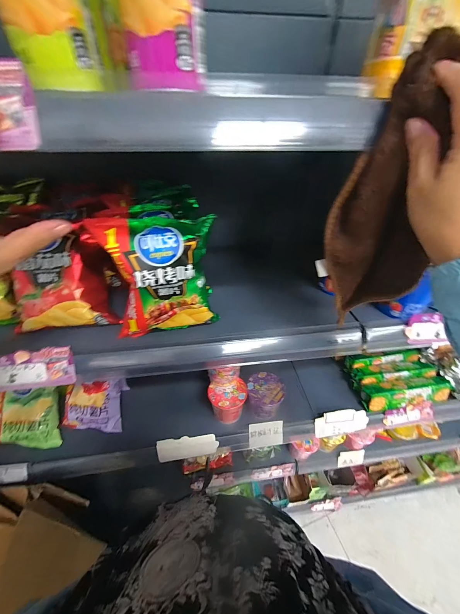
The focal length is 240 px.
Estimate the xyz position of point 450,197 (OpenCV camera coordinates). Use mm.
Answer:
(165, -81, 181)

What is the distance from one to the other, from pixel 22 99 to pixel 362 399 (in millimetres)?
836

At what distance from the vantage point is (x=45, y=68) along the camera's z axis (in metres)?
0.19

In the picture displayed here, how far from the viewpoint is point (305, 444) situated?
0.80 metres

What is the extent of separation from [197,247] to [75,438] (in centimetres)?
61.4

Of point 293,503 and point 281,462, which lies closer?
point 281,462

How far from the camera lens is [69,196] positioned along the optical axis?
1.531ft

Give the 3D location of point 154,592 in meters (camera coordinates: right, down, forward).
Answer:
(-0.060, 0.229, 0.195)

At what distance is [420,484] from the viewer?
3.799ft

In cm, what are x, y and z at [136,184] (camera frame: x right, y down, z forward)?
(-19.5, -25.5, 50.5)

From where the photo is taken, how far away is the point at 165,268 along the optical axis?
0.32 m

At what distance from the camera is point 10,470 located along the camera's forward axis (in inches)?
22.17

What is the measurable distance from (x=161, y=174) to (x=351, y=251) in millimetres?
432

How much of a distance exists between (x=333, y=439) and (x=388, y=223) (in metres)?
0.80

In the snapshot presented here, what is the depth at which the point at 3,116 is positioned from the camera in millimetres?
181

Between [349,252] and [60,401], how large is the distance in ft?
2.37

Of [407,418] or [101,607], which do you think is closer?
[101,607]

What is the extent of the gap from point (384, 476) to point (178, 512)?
1213mm

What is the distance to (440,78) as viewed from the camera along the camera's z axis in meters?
0.18

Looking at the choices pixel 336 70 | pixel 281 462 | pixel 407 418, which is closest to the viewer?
pixel 336 70

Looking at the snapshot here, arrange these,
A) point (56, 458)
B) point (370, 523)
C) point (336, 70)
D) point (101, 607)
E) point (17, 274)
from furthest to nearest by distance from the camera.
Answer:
point (370, 523), point (56, 458), point (336, 70), point (17, 274), point (101, 607)

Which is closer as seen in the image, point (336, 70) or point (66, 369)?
point (66, 369)

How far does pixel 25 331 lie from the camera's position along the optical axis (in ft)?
1.26
